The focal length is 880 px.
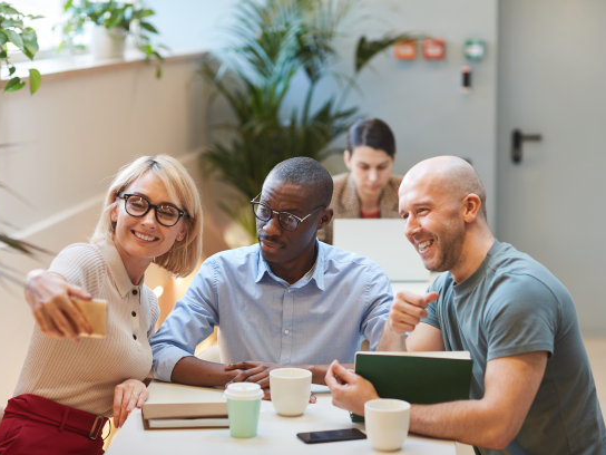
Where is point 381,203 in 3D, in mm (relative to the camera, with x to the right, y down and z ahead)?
(361, -110, 4051)

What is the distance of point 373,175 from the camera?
13.0ft

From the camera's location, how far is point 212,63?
19.4ft

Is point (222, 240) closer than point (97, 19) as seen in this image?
No

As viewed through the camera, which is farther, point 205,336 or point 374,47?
point 374,47

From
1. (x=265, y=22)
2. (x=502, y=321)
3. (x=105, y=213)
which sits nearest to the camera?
(x=502, y=321)

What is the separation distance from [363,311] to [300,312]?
18 centimetres

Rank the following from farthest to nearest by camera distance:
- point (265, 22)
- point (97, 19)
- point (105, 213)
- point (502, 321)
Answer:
point (265, 22), point (97, 19), point (105, 213), point (502, 321)

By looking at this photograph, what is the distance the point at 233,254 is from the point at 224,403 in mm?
720

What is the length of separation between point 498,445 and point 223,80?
4464 millimetres

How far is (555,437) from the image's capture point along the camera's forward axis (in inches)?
81.2

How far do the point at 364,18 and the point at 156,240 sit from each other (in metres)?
3.76

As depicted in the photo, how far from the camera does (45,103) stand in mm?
3494

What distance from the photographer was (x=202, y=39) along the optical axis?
19.3 ft

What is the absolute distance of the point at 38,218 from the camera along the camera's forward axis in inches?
138

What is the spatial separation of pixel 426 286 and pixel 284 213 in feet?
3.60

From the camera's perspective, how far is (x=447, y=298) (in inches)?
87.6

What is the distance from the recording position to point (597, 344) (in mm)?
5443

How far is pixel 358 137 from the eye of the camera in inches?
160

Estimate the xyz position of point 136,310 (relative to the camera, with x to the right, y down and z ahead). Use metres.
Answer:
(-0.44, 0.22, 2.35)

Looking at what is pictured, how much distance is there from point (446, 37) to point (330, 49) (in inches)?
31.1

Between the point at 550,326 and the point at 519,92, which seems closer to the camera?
the point at 550,326

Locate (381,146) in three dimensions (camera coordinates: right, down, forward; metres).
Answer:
(0.36, -0.37, 3.99)
